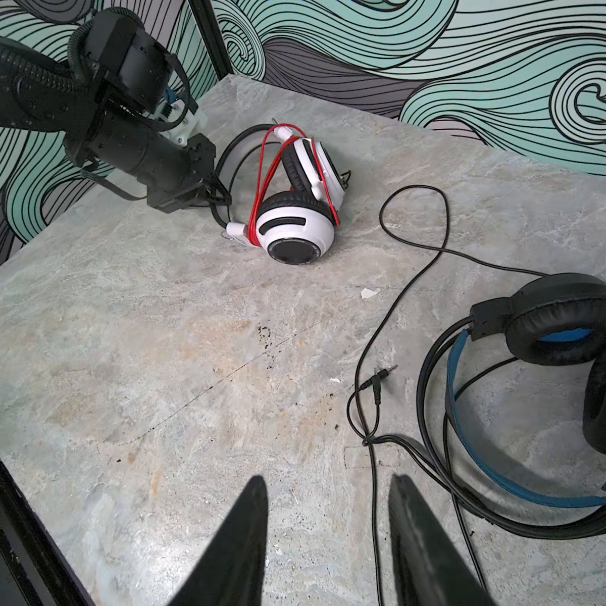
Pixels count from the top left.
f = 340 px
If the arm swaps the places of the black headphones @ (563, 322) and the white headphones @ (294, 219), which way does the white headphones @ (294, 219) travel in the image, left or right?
right

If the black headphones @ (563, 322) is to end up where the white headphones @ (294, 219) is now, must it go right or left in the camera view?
left

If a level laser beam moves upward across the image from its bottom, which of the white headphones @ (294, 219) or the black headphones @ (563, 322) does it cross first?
the black headphones

